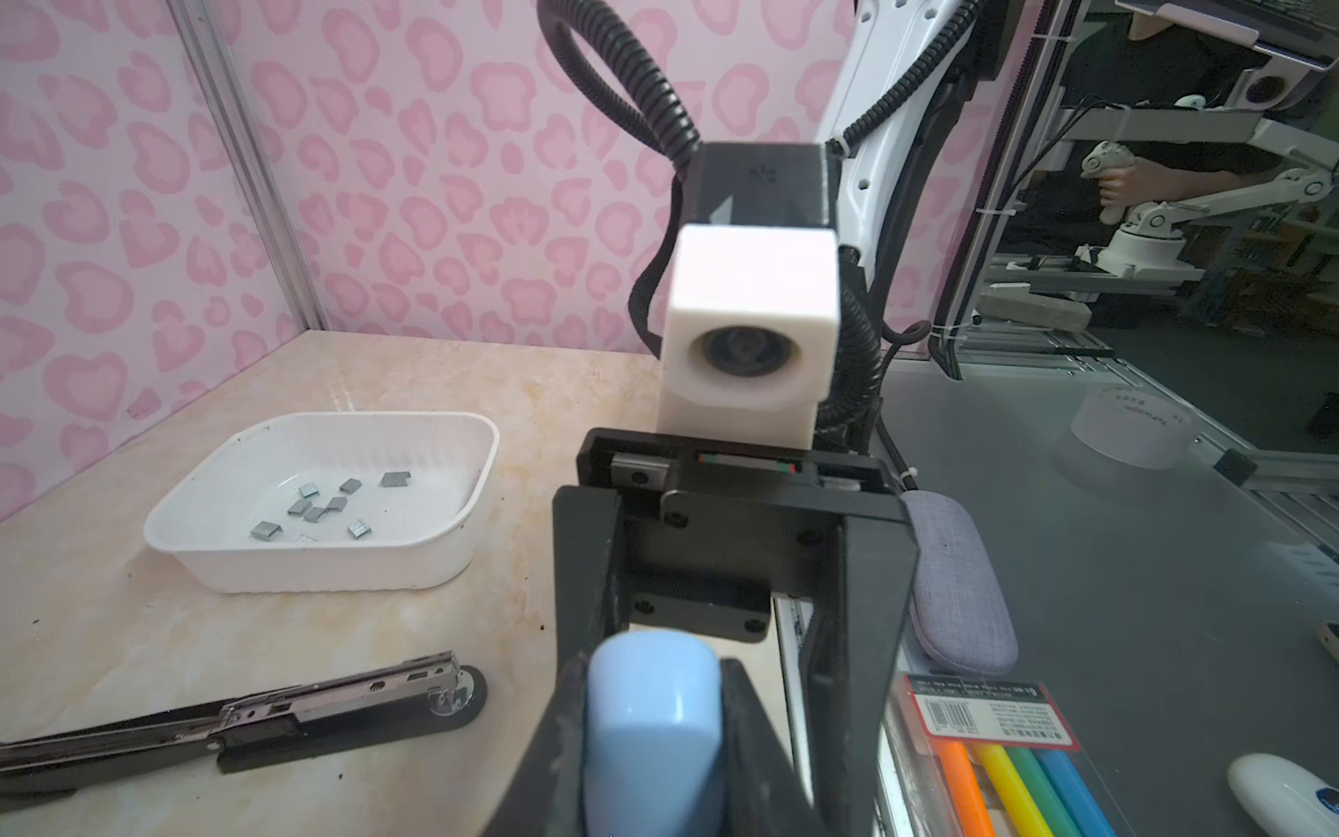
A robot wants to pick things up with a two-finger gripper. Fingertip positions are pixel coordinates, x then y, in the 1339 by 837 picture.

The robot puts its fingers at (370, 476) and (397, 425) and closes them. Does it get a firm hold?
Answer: Yes

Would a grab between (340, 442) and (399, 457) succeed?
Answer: No

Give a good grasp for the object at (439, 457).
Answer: [[314, 536], [346, 492]]

